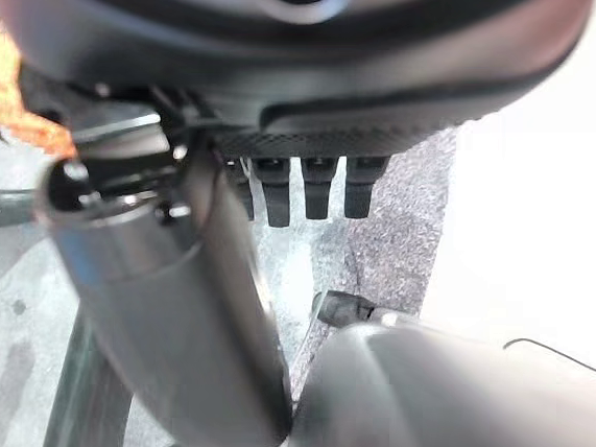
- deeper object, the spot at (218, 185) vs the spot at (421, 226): the spot at (421, 226)
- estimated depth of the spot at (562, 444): 53 millimeters
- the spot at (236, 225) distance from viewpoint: 66 millimeters
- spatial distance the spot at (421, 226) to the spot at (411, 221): 20 millimeters
